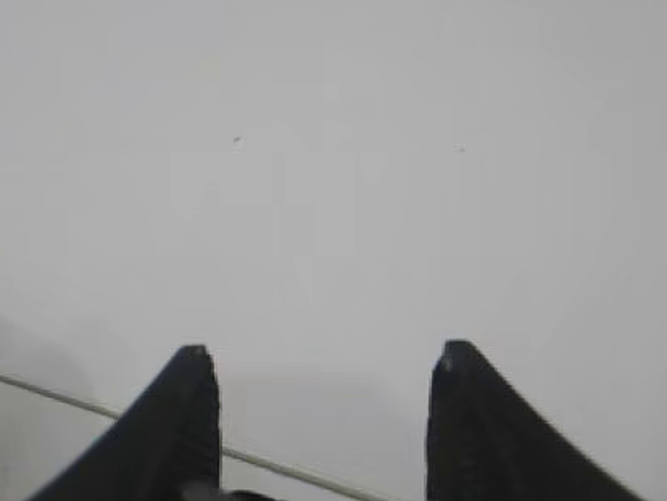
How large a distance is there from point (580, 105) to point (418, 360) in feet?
0.64

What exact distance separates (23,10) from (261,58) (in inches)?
7.30

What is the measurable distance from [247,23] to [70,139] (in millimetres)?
150

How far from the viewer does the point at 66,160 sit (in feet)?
1.33

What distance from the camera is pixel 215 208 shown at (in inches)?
14.63

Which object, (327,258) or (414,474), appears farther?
(327,258)

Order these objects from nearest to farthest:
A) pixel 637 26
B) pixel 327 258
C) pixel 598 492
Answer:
pixel 598 492 → pixel 327 258 → pixel 637 26

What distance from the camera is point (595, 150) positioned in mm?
392

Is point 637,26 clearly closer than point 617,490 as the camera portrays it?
No

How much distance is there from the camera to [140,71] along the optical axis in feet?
1.53

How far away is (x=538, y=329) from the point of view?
31.2 centimetres

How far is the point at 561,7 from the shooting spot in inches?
19.81

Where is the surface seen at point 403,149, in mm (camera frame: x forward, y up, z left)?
(400, 52, -36)

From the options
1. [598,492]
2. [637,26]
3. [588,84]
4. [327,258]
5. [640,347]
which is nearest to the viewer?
[598,492]

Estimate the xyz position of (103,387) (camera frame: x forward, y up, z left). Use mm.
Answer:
(300, -51, 86)

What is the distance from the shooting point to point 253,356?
0.31 metres

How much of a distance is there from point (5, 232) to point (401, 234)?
18.2cm

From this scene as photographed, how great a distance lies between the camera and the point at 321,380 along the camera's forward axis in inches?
11.73

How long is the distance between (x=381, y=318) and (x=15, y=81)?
0.928 feet

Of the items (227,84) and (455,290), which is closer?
(455,290)

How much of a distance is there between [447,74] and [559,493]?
0.39 m

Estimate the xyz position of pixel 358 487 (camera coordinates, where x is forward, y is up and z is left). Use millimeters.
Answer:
(267, -78, -8)

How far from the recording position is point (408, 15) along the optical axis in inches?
19.80
